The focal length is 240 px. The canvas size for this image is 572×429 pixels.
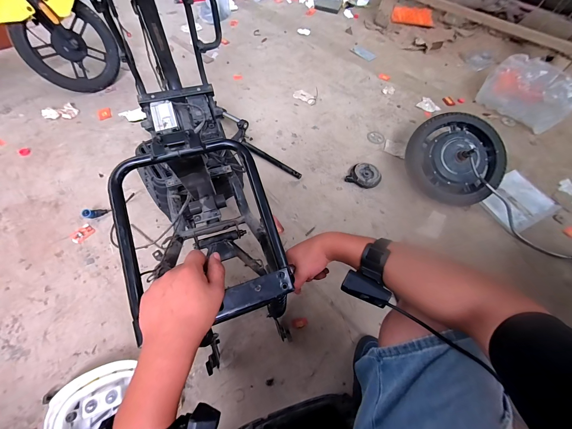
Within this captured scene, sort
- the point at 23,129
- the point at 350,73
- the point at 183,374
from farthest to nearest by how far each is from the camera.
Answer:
the point at 350,73 → the point at 23,129 → the point at 183,374

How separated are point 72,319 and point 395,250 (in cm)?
94.0

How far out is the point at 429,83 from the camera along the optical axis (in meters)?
1.724

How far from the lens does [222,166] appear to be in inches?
29.54

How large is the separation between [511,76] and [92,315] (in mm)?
2302

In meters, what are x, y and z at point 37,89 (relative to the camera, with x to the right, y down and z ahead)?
(-1.360, -0.685, 1.329)

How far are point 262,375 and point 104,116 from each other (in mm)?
1376

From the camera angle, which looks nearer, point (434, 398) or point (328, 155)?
point (434, 398)

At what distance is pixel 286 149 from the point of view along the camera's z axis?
1162 millimetres

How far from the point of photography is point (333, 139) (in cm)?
125.7

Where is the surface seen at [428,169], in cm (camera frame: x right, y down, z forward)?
(62.3, -19.6, 106.0)

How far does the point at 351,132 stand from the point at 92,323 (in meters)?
1.336

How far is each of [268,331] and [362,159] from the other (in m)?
0.871

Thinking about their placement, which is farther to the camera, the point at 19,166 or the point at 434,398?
the point at 19,166

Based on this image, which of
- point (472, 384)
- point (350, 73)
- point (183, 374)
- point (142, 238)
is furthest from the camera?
point (350, 73)

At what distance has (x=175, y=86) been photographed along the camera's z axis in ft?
2.679

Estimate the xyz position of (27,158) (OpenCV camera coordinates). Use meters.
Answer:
(-1.148, -0.247, 1.080)

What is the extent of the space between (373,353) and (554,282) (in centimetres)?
112.8

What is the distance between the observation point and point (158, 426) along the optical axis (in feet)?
0.780

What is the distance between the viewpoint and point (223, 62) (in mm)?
1578

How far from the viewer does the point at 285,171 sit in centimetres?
107.0

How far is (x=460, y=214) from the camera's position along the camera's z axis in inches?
40.99

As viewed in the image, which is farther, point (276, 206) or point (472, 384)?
point (276, 206)
